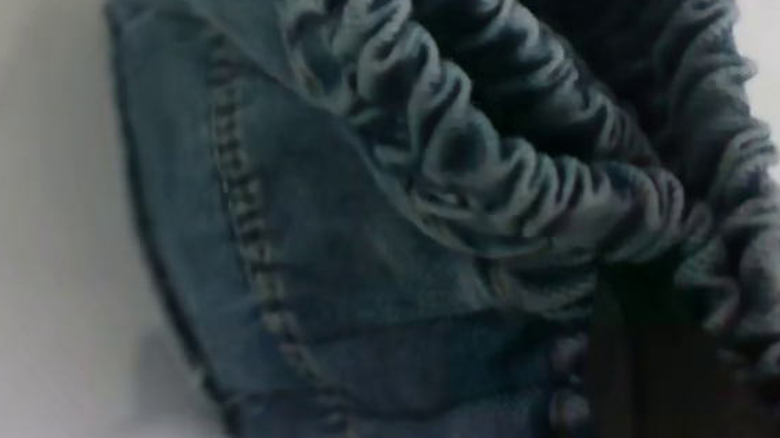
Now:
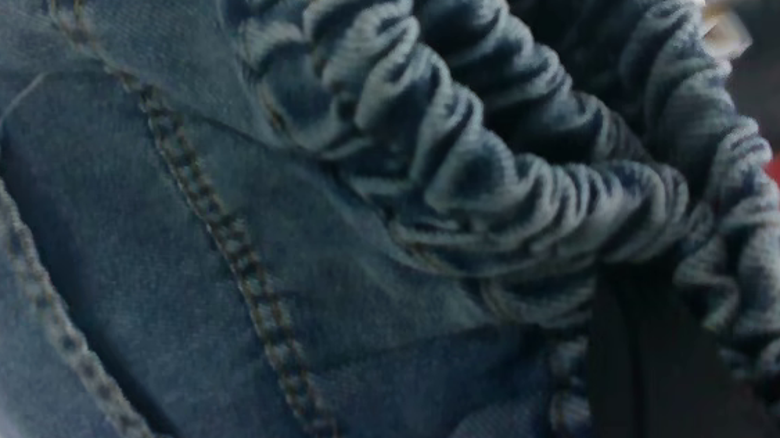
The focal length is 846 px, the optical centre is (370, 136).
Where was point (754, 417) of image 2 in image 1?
on the gripper
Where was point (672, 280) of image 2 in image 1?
on the gripper
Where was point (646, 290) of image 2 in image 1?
on the gripper
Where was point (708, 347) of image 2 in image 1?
on the gripper
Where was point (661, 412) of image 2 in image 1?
on the gripper
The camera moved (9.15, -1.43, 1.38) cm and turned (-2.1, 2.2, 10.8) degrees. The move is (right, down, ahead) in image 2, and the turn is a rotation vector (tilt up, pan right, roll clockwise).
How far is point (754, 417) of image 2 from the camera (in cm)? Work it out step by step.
Same point in image 1: it moves with the camera, so can't triangulate
Depth ≈ 8.7 cm
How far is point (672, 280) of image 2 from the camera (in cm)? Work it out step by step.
Same point in image 1: it moves with the camera, so can't triangulate
Depth ≈ 11.7 cm
